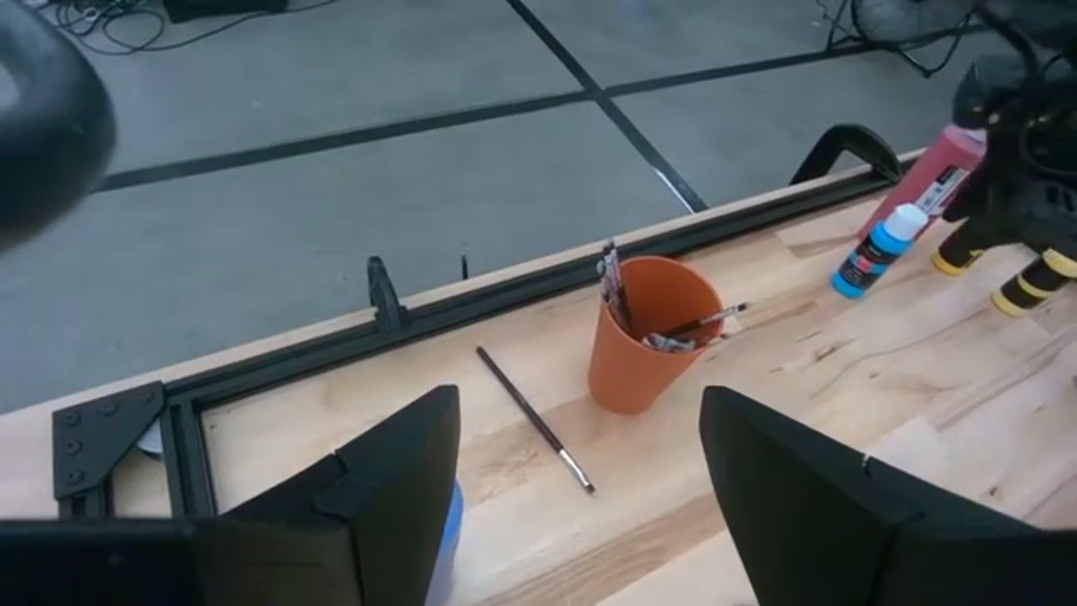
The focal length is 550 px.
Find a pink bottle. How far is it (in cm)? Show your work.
Pixel: (951, 159)
Edge pixels: (908, 173), (946, 205)
Size in pixels = √((946 − 908)² + (205 − 173)²) = 50 px
Physical size ≈ 4.5 cm
Depth = focal length × physical size / size in pixels = 550 × 4.5 / 50 = 49.5 cm
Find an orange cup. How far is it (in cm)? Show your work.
Pixel: (670, 293)
Edge pixels: (617, 411), (679, 264)
Size in pixels = √((679 − 617)² + (411 − 264)²) = 160 px
Physical size ≈ 12.0 cm
Depth = focal length × physical size / size in pixels = 550 × 12.0 / 160 = 41.2 cm
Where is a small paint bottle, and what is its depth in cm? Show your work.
Pixel: (892, 236)
Edge pixels: (838, 291), (918, 209)
Size in pixels = √((918 − 838)² + (291 − 209)²) = 115 px
Physical size ≈ 10.2 cm
Depth = focal length × physical size / size in pixels = 550 × 10.2 / 115 = 48.8 cm
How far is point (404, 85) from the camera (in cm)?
215.8
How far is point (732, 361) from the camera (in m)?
0.471
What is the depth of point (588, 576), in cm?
34.9
